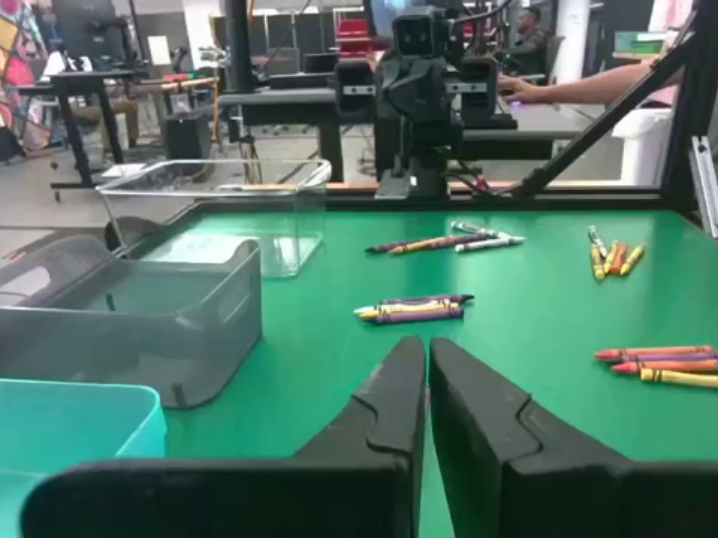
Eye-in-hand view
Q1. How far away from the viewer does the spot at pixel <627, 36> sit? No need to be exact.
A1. roughly 3.10 m

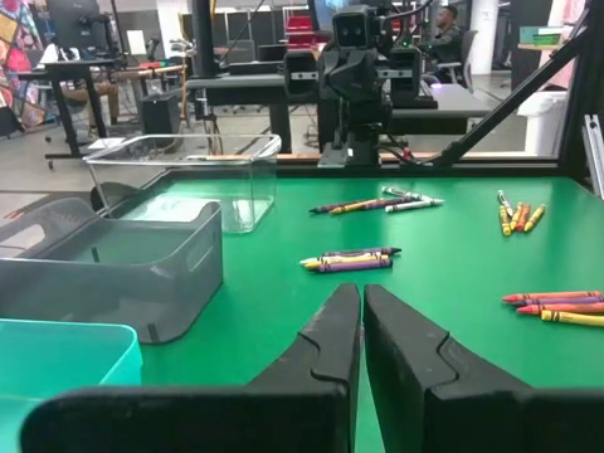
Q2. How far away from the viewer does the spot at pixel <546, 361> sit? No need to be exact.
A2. roughly 0.30 m

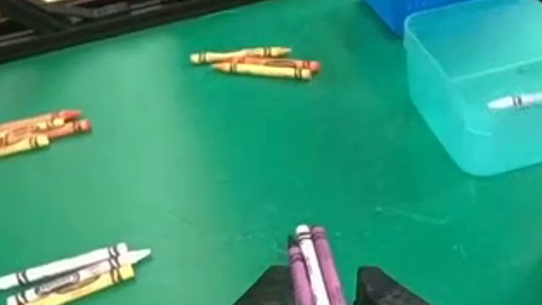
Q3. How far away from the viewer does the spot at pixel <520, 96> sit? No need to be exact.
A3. roughly 0.45 m

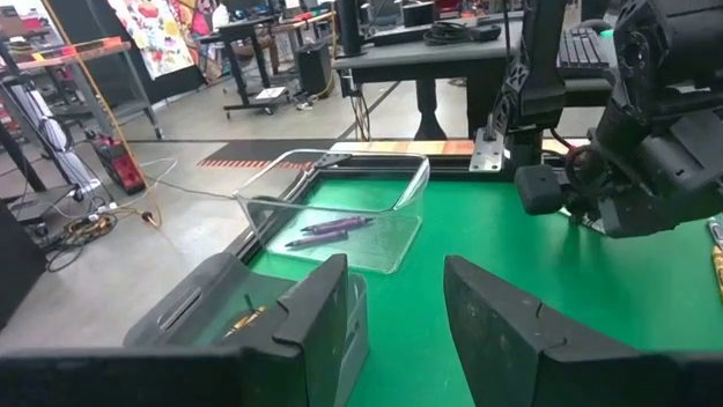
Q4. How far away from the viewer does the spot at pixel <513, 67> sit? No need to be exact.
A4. roughly 0.54 m

